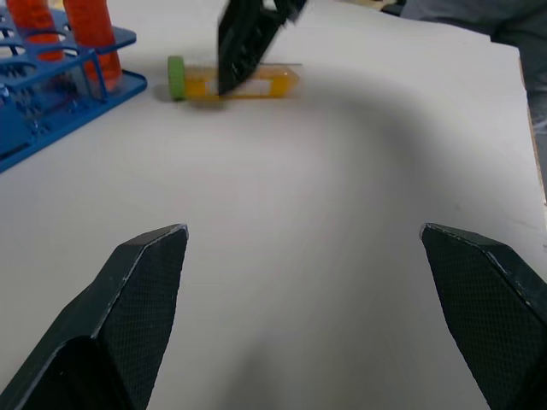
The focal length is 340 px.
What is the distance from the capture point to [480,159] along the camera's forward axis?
0.257m

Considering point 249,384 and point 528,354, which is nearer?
point 528,354

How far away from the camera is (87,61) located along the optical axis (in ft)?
0.851

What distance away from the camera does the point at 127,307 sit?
2.54 inches

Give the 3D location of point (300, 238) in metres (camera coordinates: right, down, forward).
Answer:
(0.015, 0.018, 0.184)

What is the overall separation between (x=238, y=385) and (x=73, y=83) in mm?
251

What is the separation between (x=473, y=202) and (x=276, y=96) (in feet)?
0.586

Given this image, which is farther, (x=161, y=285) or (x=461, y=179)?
(x=461, y=179)

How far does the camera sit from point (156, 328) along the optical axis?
76mm

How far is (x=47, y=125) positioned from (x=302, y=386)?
0.241 metres

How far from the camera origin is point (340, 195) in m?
0.214

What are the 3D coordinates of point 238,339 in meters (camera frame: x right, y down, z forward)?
(-0.014, 0.055, 0.140)

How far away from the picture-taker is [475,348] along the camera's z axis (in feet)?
0.246

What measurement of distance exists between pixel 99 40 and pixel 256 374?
26.2 cm

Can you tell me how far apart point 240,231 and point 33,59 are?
7.65 inches

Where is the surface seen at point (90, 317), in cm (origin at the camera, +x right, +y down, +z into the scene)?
(-3.1, 1.9, 5.8)

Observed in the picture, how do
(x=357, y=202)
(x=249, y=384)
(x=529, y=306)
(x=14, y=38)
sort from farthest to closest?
(x=14, y=38)
(x=357, y=202)
(x=249, y=384)
(x=529, y=306)

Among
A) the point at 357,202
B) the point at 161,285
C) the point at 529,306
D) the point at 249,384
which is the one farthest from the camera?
the point at 357,202

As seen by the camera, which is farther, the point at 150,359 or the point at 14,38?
the point at 14,38

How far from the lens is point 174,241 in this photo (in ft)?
0.301

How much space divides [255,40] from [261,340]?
20.8cm

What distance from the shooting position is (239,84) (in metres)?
0.282

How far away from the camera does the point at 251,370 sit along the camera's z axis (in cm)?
13.2
